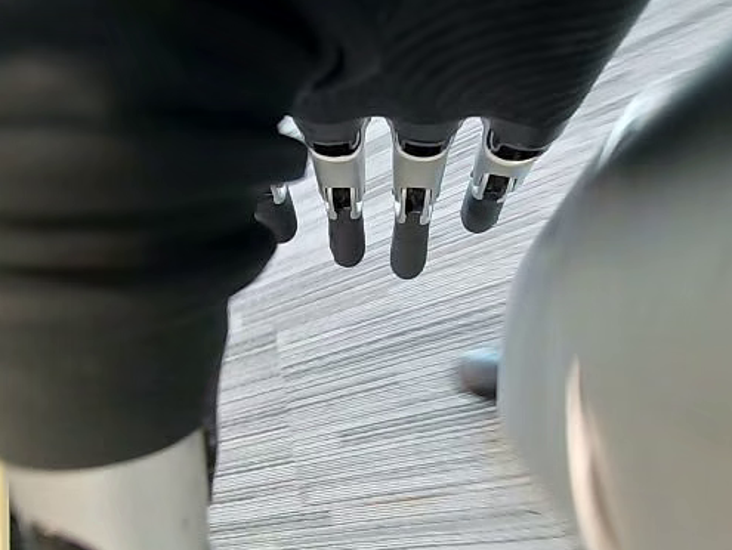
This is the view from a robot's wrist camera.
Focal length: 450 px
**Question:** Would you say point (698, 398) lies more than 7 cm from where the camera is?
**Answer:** Yes.

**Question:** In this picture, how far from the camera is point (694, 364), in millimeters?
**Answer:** 104 mm.

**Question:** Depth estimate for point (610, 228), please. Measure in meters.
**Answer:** 0.13 m.

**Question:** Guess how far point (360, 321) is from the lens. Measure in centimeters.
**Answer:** 65 cm.

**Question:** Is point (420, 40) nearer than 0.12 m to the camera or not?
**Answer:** Yes.

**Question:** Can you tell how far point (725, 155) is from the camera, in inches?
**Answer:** 4 in.

